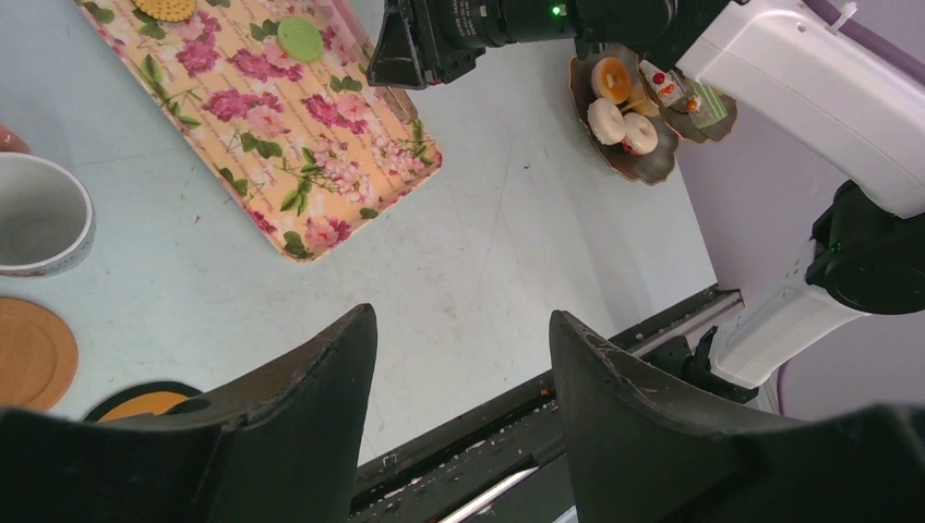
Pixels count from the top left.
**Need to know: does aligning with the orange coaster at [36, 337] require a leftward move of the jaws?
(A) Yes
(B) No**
A

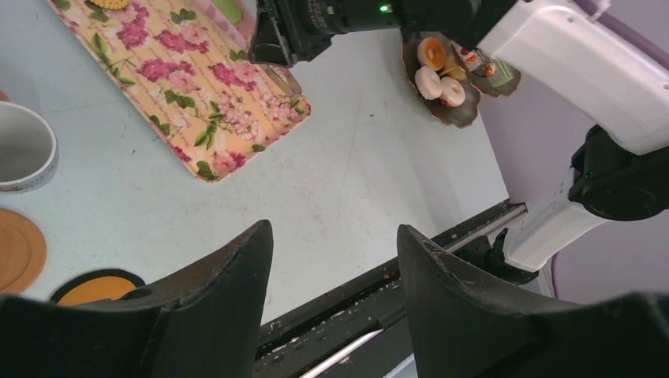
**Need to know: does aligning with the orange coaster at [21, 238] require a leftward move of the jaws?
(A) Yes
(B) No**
A

